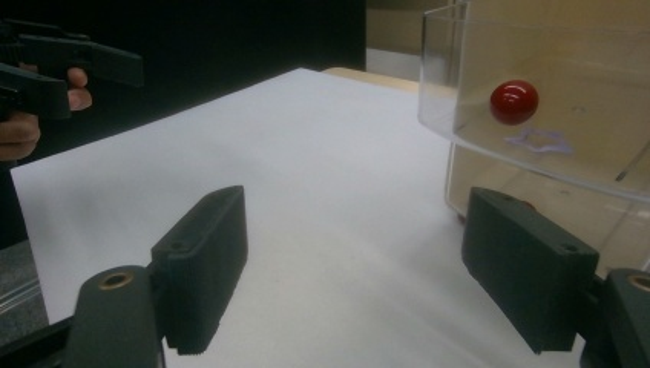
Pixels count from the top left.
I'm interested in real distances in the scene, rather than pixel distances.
Operator: Quick check: how far is the spot at pixel (322, 138) from the spot at pixel (483, 25)?
Robot: Approx. 29.8 cm.
Operator: what is distance between the spot at pixel (169, 146) and the spot at pixel (293, 60)
Robot: Approx. 79.5 cm.
Operator: which is nearer, the spot at pixel (118, 164) or the spot at pixel (483, 25)
Robot: The spot at pixel (483, 25).
Operator: Which is further off, the spot at pixel (169, 146) or the spot at pixel (361, 206)?
Robot: The spot at pixel (169, 146).
Operator: am i right that the spot at pixel (293, 60) is further from camera than the spot at pixel (367, 190)
Reply YES or NO.
Robot: YES.
